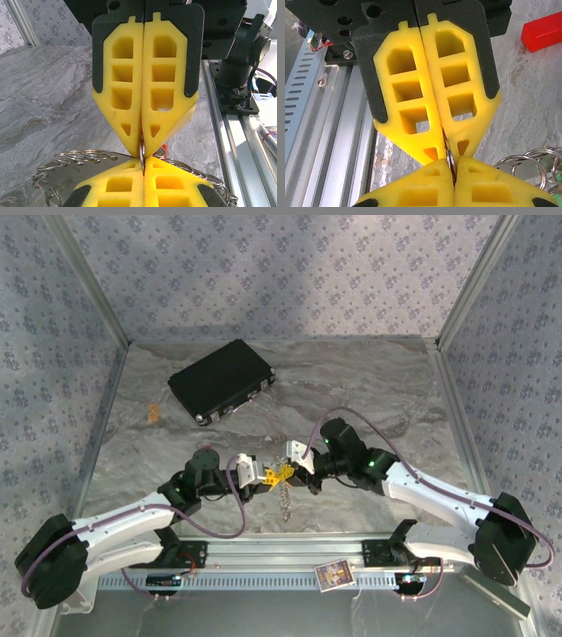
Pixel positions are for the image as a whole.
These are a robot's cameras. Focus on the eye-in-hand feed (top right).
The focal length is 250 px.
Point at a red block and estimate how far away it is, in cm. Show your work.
Position in the image: (547, 30)
Edge pixels: (542, 18), (552, 45)
Size in pixels = sqrt((552 - 542)^2 + (45 - 18)^2) = 29 px
True size: about 3.9 cm
Depth = focal length * true size / size in pixels = 250 * 3.9 / 29 = 33.6 cm
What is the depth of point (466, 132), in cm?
9.7
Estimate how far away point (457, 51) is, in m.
0.105
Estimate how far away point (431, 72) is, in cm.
9.7
